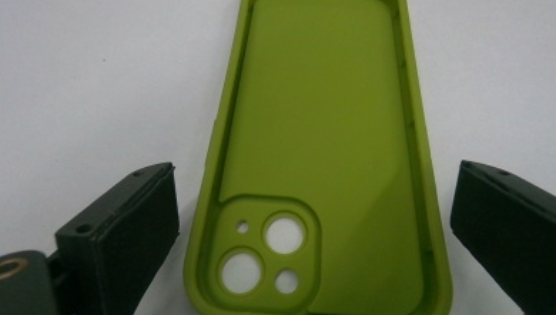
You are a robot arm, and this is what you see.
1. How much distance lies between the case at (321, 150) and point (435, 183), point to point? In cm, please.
4.0 cm.
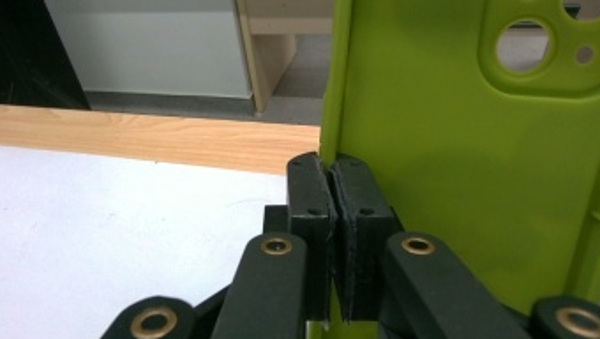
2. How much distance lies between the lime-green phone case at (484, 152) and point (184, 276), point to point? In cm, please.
18.3 cm.
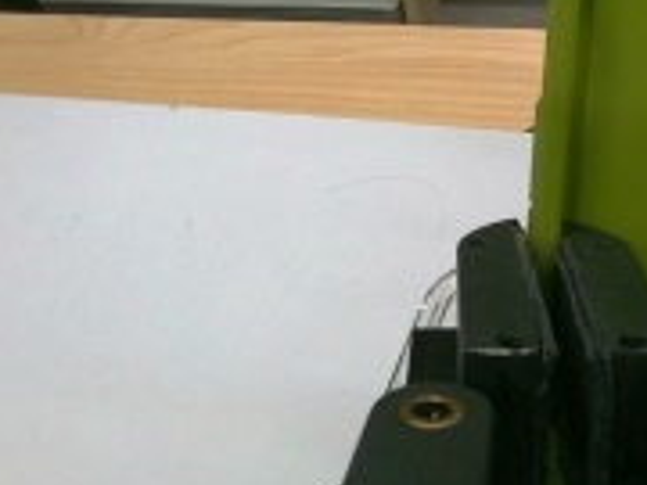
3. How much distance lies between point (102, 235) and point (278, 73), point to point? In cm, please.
12.1 cm.
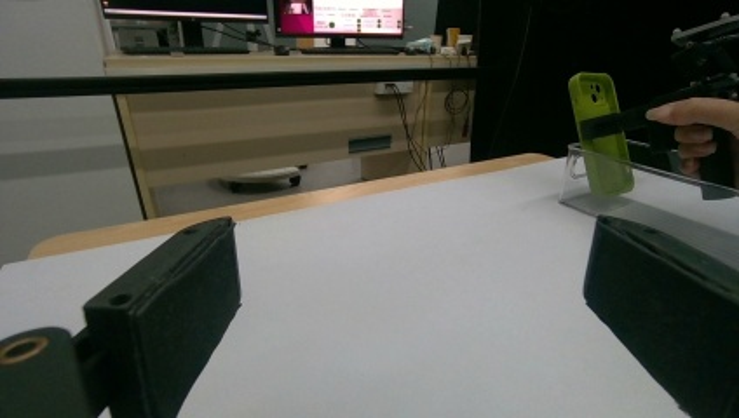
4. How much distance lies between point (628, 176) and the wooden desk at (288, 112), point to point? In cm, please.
123.2 cm.
